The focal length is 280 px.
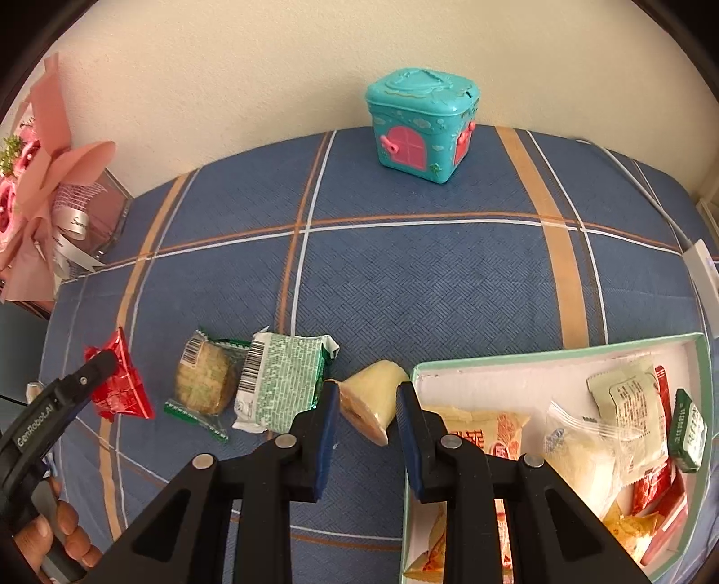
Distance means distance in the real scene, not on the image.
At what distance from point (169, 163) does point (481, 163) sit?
413 mm

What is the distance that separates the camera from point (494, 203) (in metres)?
0.197

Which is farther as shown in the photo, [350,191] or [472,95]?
[350,191]

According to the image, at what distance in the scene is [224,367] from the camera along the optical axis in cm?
17.0

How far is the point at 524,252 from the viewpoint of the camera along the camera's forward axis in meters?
0.177

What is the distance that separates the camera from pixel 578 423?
11.2cm

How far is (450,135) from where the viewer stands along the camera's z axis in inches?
6.53

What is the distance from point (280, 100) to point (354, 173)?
0.139 m

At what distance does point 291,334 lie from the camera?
0.186 meters

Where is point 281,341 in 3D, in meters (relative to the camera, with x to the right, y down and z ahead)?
(-0.050, 0.015, 0.161)

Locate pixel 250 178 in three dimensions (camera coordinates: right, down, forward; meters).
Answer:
(-0.125, -0.153, 0.259)

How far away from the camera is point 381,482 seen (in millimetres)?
146

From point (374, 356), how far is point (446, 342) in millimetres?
46

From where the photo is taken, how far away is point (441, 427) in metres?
0.086

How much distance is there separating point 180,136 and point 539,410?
0.478 metres

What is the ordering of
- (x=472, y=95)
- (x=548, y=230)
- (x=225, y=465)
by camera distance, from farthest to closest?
(x=548, y=230) > (x=472, y=95) > (x=225, y=465)

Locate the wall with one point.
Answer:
(224, 67)

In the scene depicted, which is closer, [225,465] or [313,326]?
[225,465]
